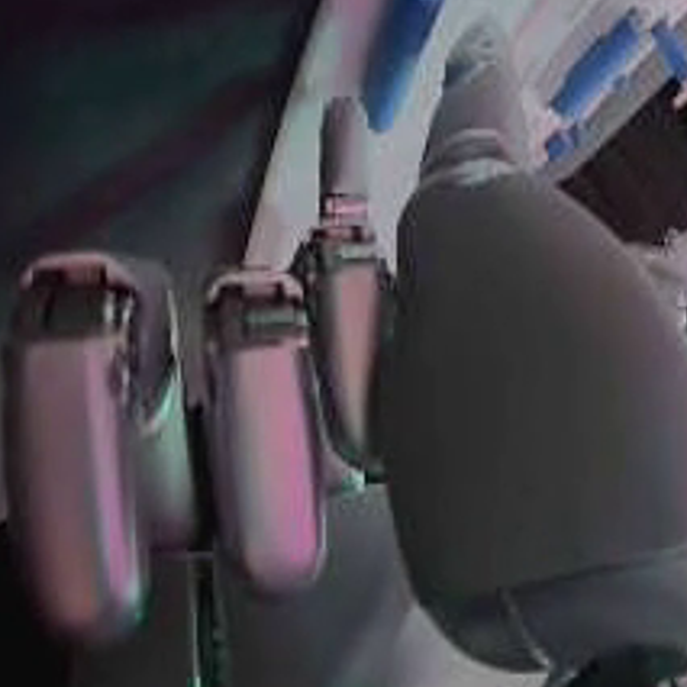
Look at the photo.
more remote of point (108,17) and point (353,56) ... point (353,56)
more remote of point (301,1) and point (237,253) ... point (237,253)
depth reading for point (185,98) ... 10 cm
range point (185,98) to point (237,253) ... 10 cm
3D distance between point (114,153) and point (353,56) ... 7 cm
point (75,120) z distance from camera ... 9 cm
